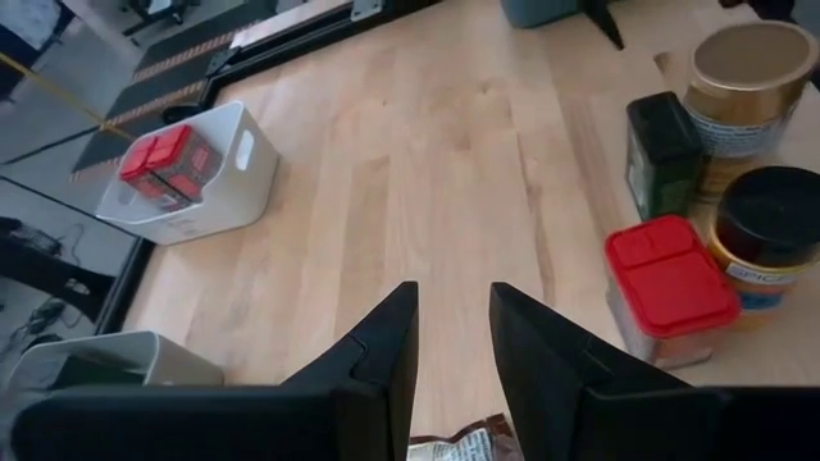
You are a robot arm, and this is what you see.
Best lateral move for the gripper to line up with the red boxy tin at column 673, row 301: right.
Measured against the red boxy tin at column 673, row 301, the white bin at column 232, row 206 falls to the left in the image.
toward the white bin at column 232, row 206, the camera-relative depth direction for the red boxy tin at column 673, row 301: farther
